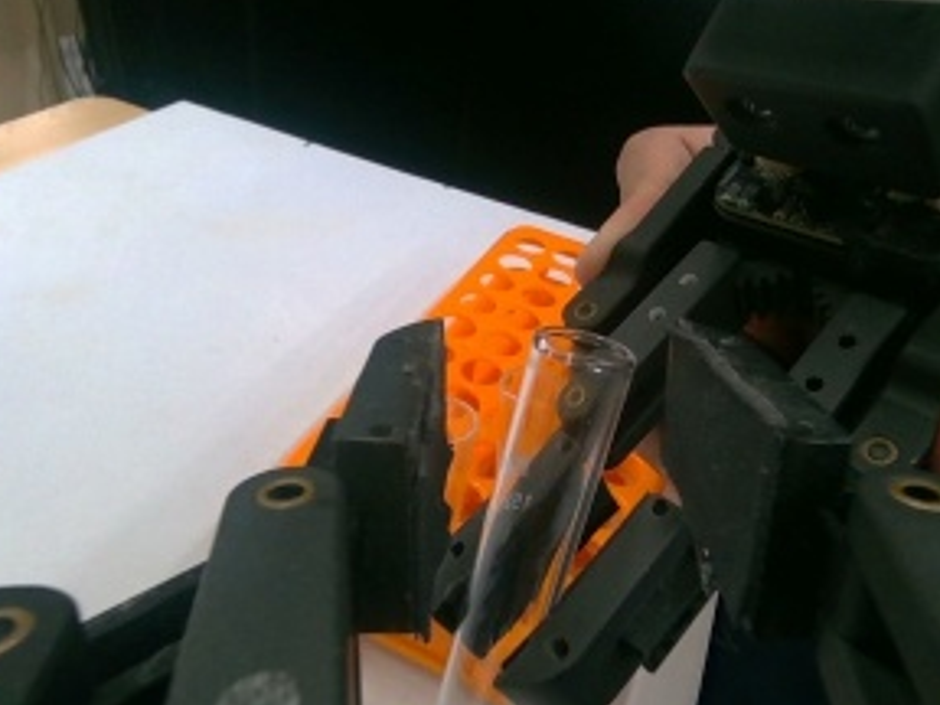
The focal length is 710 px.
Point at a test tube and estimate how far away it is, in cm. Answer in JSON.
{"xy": [579, 367], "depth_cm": 9.8}
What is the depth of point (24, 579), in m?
0.25
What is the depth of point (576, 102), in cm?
107.2
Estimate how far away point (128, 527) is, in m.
0.27
